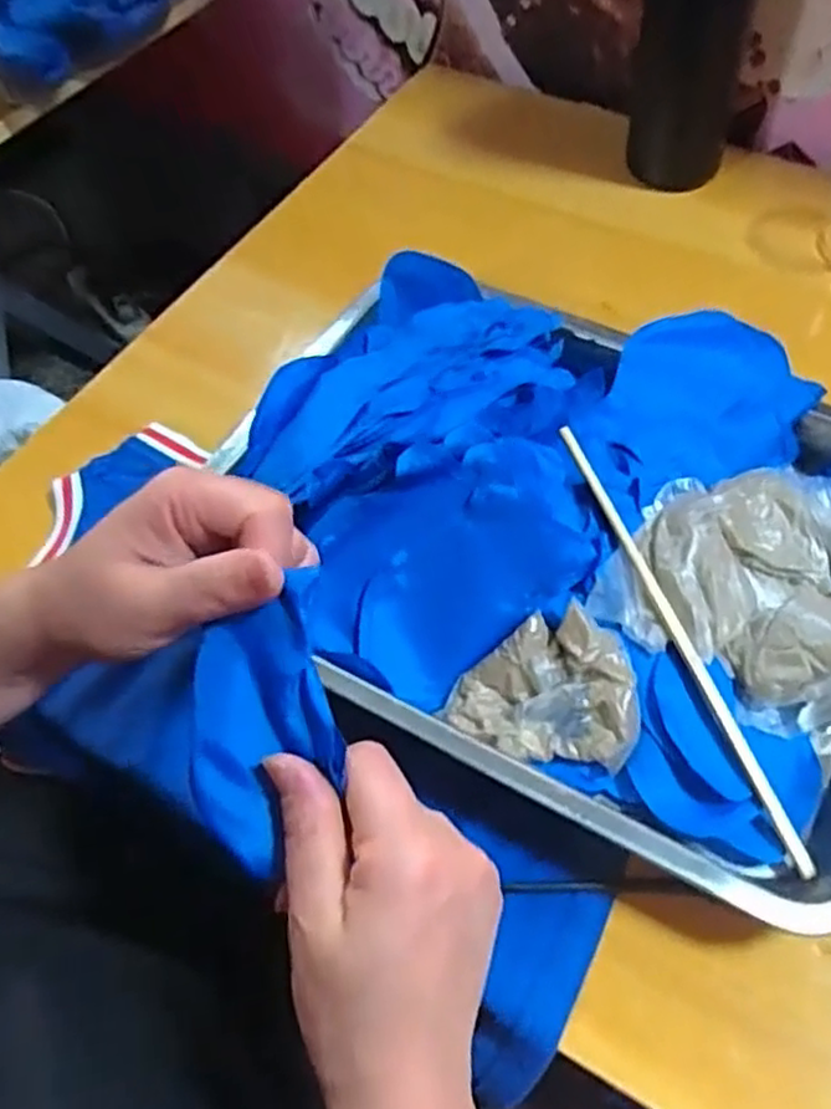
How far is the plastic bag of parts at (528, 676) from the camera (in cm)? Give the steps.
Edge pixels: (440, 713), (640, 713)
Real size ≈ 9.1 cm
Size in pixels = 640 - 440 = 200 px
Focal length ≈ 830 px
Distance = focal length · real size / size in pixels = 830 · 9.1 / 200 = 37.8 cm
